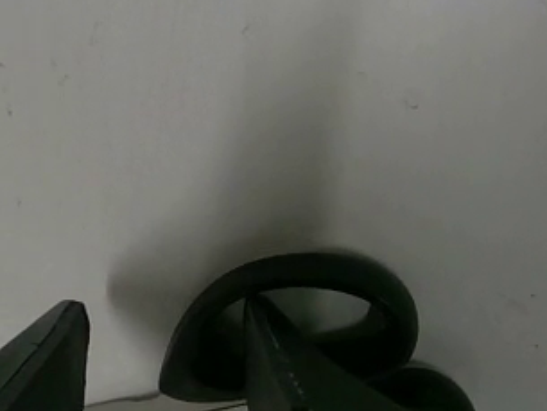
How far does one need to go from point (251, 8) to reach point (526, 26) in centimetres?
4.2

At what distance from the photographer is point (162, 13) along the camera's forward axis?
121 millimetres

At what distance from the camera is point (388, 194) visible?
130mm

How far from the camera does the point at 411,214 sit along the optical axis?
0.131 metres

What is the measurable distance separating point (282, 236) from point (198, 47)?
0.040 meters

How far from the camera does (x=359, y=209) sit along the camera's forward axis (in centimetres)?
13.3

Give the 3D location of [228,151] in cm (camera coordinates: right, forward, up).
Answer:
(-0.9, 13.2, 1.0)

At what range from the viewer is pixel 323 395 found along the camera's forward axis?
0.091 metres

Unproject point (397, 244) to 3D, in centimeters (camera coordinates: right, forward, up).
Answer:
(2.3, 13.5, -0.7)

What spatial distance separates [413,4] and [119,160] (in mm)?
62

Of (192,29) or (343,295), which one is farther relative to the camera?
(343,295)

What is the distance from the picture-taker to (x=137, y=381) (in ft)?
0.560

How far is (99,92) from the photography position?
0.431 feet

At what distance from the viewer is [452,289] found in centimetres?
13.8

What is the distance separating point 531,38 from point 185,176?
0.064 metres

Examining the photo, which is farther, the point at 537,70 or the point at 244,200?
the point at 244,200
